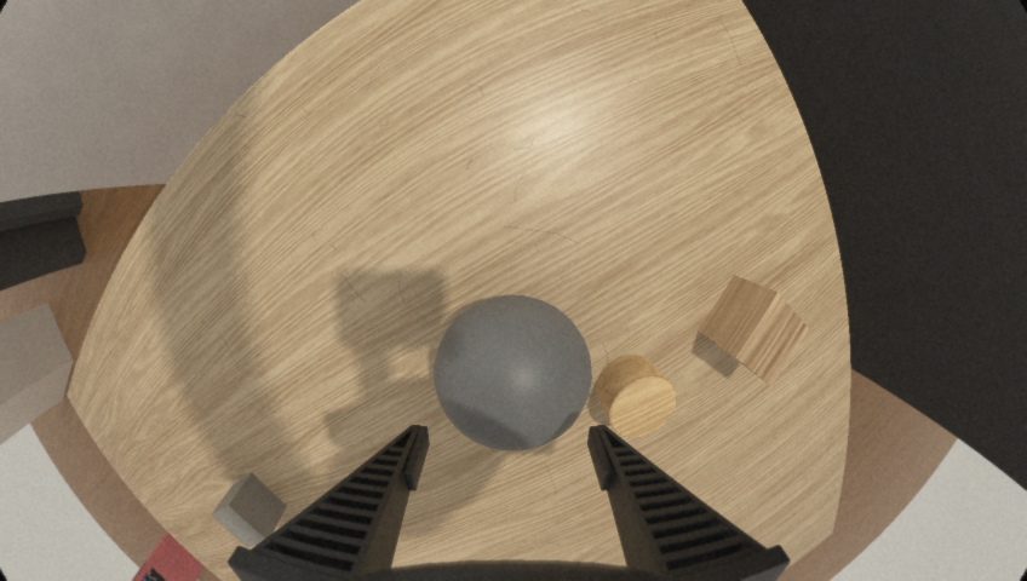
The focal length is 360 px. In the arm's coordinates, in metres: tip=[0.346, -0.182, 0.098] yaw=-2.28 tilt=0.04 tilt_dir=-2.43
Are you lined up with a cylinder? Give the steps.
Cylinder: at (635, 396)
Where the gripper would land: (507, 420)
Offset right in the image ≈ 0.064 m
Offset up in the image ≈ -0.018 m (measured parallel to the ground, though from here the point appears above the landing spot)
Image right, in the arm's axes = (cos(yaw), sin(yaw)) = (cos(-2.28), sin(-2.28)) = (-0.651, -0.759)
Image up, in the arm's axes = (-sin(yaw), cos(yaw)) = (0.759, -0.651)
Move = offset right * image right + offset up * image up = 0.064 * (-0.651, -0.759) + (-0.018) * (0.759, -0.651) = (-0.055, -0.037) m
New position = tip + move = (0.346, -0.182) + (-0.055, -0.037) = (0.291, -0.219) m
Length of the move = sqrt((-0.055)^2 + (-0.037)^2) = 0.066 m
Lined up (within 0.02 m)? 0.066 >= 0.02, so no
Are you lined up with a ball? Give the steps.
Ball: at (512, 373)
Where the gripper would land: (507, 420)
Offset right in the image ≈ 0.002 m
Offset up in the image ≈ 0.016 m
Image right, in the arm's axes = (cos(yaw), sin(yaw)) = (cos(-2.28), sin(-2.28)) = (-0.651, -0.759)
Image up, in the arm's axes = (-sin(yaw), cos(yaw)) = (0.759, -0.651)
Move = offset right * image right + offset up * image up = 0.002 * (-0.651, -0.759) + 0.016 * (0.759, -0.651) = (0.011, -0.012) m
New position = tip + move = (0.346, -0.182) + (0.011, -0.012) = (0.357, -0.194) m
Length of the move = sqrt(0.011^2 + (-0.012)^2) = 0.016 m
Lined up (within 0.02 m)? 0.016 < 0.02, so yes
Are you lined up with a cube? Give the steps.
Cube: at (755, 327)
Where the gripper would land: (507, 420)
Offset right in the image ≈ 0.121 m
Offset up in the image ≈ 0.020 m
Image right, in the arm's axes = (cos(yaw), sin(yaw)) = (cos(-2.28), sin(-2.28)) = (-0.651, -0.759)
Image up, in the arm's axes = (-sin(yaw), cos(yaw)) = (0.759, -0.651)
Move = offset right * image right + offset up * image up = 0.121 * (-0.651, -0.759) + 0.020 * (0.759, -0.651) = (-0.064, -0.105) m
New position = tip + move = (0.346, -0.182) + (-0.064, -0.105) = (0.282, -0.287) m
Length of the move = sqrt((-0.064)^2 + (-0.105)^2) = 0.123 m
Lined up (within 0.02 m)? 0.123 >= 0.02, so no
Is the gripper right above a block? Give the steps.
Block: at (250, 511)
Where the gripper would land: (507, 420)
Offset right in the image ≈ -0.184 m
Offset up in the image ≈ -0.125 m
Image right, in the arm's axes = (cos(yaw), sin(yaw)) = (cos(-2.28), sin(-2.28)) = (-0.651, -0.759)
Image up, in the arm's axes = (-sin(yaw), cos(yaw)) = (0.759, -0.651)
Move = offset right * image right + offset up * image up = -0.184 * (-0.651, -0.759) + (-0.125) * (0.759, -0.651) = (0.025, 0.221) m
New position = tip + move = (0.346, -0.182) + (0.025, 0.221) = (0.371, 0.039) m
Length of the move = sqrt(0.025^2 + 0.221^2) = 0.222 m
Lined up (within 0.02 m)? 0.222 >= 0.02, so no
